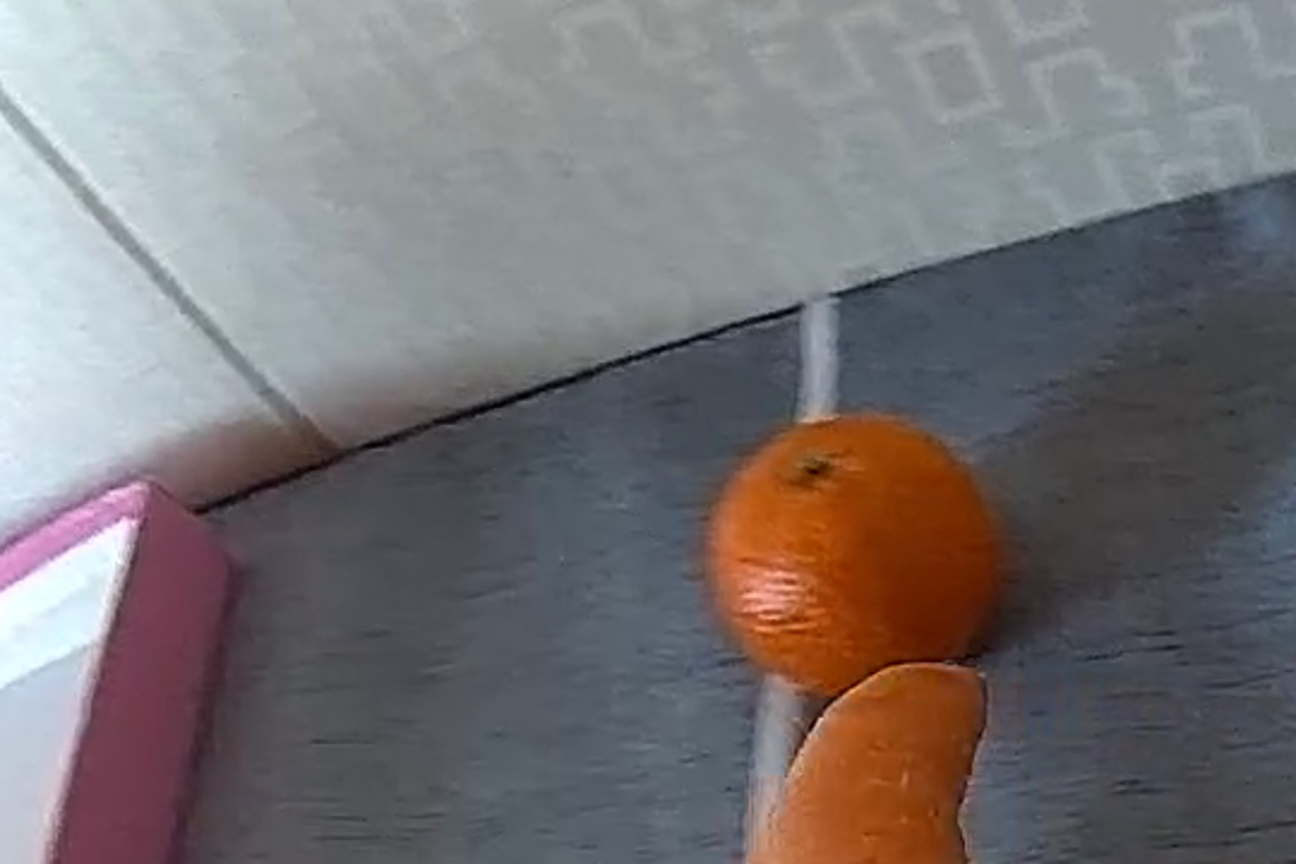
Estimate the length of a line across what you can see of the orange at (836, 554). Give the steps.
Real size ≈ 3.9 cm
Opposite edges: (710, 592), (988, 509)
Size in the image = √((988 − 710)² + (592 − 509)²) = 290 px
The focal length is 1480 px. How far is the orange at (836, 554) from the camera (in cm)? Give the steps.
Depth = focal length × real size ÷ size in the image = 1480 × 3.9 ÷ 290 = 19.9 cm
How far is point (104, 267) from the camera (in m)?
0.270
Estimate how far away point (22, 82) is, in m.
0.232
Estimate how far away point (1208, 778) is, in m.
0.178
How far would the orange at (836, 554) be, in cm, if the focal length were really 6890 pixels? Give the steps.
Depth = focal length × real size ÷ size in the image = 6890 × 3.9 ÷ 290 = 92.7 cm
